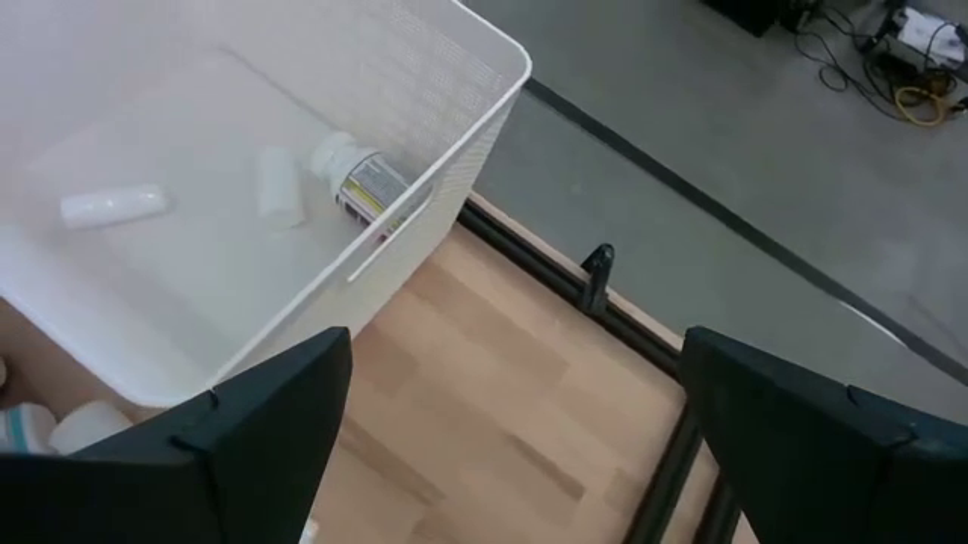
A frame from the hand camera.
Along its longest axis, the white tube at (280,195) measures 8.1 cm.
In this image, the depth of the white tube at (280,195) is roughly 45.3 cm.
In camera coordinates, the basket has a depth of 50.0 cm.
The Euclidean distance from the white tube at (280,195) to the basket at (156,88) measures 19.6 cm.
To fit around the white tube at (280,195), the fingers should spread 4.0 cm.
